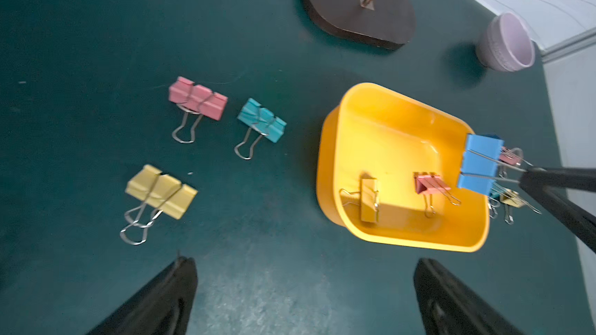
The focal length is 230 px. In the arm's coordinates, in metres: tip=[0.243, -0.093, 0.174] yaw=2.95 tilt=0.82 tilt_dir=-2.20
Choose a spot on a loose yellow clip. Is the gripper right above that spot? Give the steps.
Loose yellow clip: at (160, 191)
Spot straight below the gripper: (239, 232)
Error right in the picture ≈ -0.073 m
Error up in the picture ≈ 0.036 m
Picture right, in the arm's axes = (cos(yaw), sin(yaw)) = (cos(2.95), sin(2.95)) = (-0.982, 0.190)
Picture up, in the arm's axes = (-sin(yaw), cos(yaw)) = (-0.190, -0.982)
Move = error right × picture right + error up × picture up = -0.073 × (-0.982, 0.190) + 0.036 × (-0.190, -0.982) = (0.065, -0.049) m
New position = tip + move = (0.243, -0.093) + (0.065, -0.049) = (0.308, -0.142) m
Length of the move = √(0.065² + (-0.049)²) = 0.081 m
Lined up (within 0.02 m)? 0.081 ≥ 0.02, so no
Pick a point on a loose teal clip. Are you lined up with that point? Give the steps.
Loose teal clip: at (262, 120)
Spot straight below the gripper: (239, 232)
Error right in the picture ≈ 0.013 m
Error up in the picture ≈ 0.110 m
Picture right, in the arm's axes = (cos(yaw), sin(yaw)) = (cos(2.95), sin(2.95)) = (-0.982, 0.190)
Picture up, in the arm's axes = (-sin(yaw), cos(yaw)) = (-0.190, -0.982)
Move = error right × picture right + error up × picture up = 0.013 × (-0.982, 0.190) + 0.110 × (-0.190, -0.982) = (-0.034, -0.106) m
New position = tip + move = (0.243, -0.093) + (-0.034, -0.106) = (0.209, -0.199) m
Length of the move = √((-0.034)² + (-0.106)²) = 0.111 m
Lined up (within 0.02 m)? 0.111 ≥ 0.02, so no
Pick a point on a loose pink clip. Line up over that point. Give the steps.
Loose pink clip: at (197, 98)
Spot straight below the gripper: (239, 232)
Error right in the picture ≈ -0.052 m
Error up in the picture ≈ 0.123 m
Picture right, in the arm's axes = (cos(yaw), sin(yaw)) = (cos(2.95), sin(2.95)) = (-0.982, 0.190)
Picture up, in the arm's axes = (-sin(yaw), cos(yaw)) = (-0.190, -0.982)
Move = error right × picture right + error up × picture up = -0.052 × (-0.982, 0.190) + 0.123 × (-0.190, -0.982) = (0.028, -0.131) m
New position = tip + move = (0.243, -0.093) + (0.028, -0.131) = (0.271, -0.224) m
Length of the move = √(0.028² + (-0.131)²) = 0.134 m
Lined up already (within 0.02 m)? 0.134 ≥ 0.02, so no
